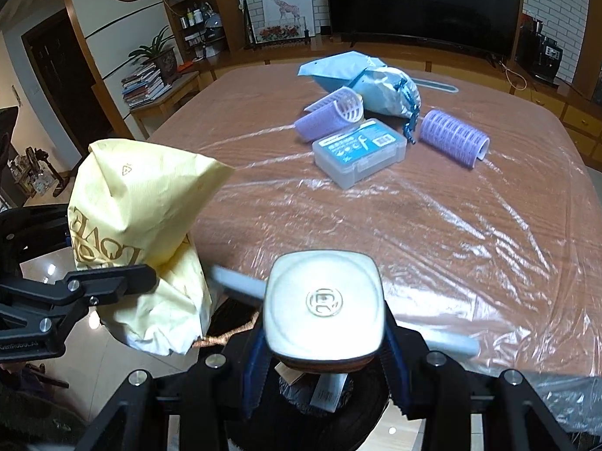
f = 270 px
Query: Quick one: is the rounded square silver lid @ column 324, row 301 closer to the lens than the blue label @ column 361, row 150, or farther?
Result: closer
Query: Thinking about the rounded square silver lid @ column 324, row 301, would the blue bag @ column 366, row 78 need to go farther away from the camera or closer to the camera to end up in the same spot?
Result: closer
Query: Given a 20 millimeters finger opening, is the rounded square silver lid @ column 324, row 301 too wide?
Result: Yep.
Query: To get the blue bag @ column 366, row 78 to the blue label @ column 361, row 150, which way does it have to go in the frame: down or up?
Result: down
